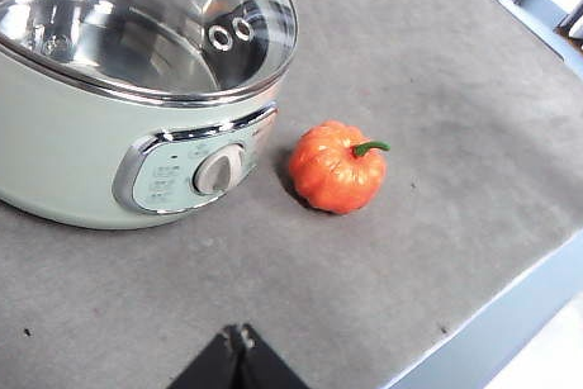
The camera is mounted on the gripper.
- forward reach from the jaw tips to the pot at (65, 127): 7.8 inches.
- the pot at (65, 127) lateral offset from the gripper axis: Left 3.7 inches.
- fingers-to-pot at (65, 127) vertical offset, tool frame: Up 0.5 inches.
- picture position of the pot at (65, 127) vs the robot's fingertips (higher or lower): Higher.
